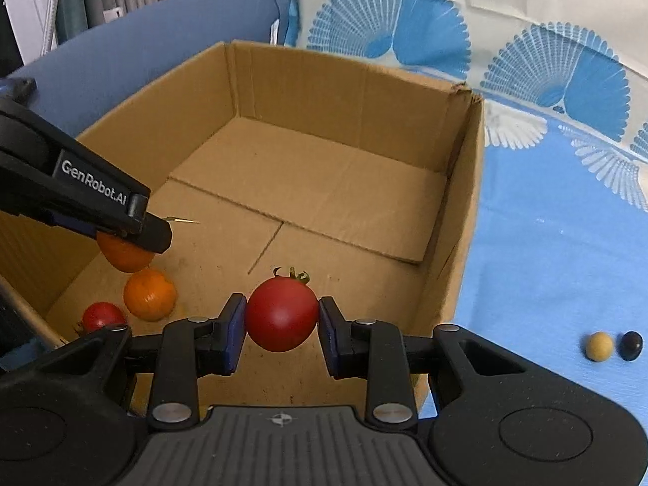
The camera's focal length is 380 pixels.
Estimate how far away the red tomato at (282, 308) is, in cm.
13.8
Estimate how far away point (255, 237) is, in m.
0.322
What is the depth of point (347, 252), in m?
0.304
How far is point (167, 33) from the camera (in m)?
0.405
